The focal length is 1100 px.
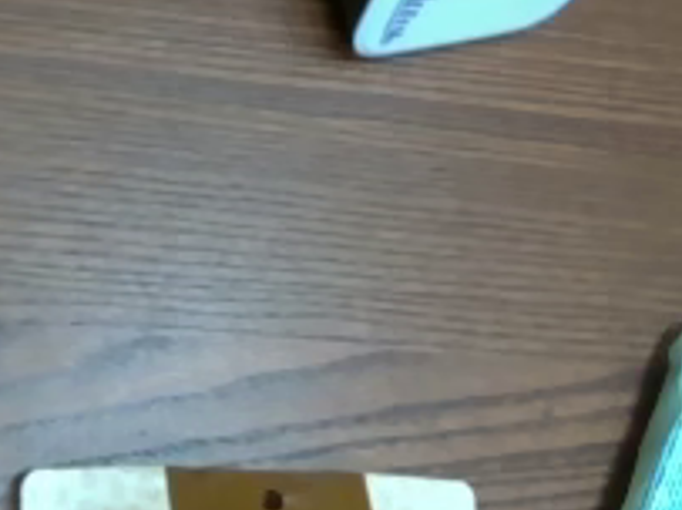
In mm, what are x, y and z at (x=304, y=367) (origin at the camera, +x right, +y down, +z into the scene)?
(-13, 38, 365)

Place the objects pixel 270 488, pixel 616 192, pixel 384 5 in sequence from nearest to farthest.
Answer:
pixel 270 488 → pixel 384 5 → pixel 616 192

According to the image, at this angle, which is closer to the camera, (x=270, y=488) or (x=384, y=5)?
(x=270, y=488)

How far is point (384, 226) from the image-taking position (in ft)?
1.276

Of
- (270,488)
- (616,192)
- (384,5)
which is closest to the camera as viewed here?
(270,488)

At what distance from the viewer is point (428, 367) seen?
1.253 ft

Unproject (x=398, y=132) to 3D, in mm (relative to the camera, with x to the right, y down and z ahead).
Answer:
(19, -43, 400)

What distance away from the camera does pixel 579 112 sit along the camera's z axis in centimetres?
43.0

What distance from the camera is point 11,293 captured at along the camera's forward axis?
0.334 metres

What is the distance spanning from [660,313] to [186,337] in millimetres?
181

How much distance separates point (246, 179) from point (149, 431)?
0.093 meters

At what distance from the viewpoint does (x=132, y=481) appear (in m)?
0.320

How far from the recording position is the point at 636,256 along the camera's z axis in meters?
0.424

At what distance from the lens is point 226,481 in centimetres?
33.2

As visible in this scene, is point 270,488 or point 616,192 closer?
point 270,488

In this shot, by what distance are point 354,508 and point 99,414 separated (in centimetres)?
8.6

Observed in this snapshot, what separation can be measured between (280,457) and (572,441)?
0.109m

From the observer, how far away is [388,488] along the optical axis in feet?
1.180

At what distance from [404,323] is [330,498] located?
2.76 inches

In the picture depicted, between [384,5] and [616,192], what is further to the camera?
[616,192]

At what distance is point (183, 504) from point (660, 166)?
0.231 metres

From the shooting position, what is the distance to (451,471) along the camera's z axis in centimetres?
37.6

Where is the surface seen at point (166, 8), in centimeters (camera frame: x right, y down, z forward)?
(-6.1, -8.5, 37.8)
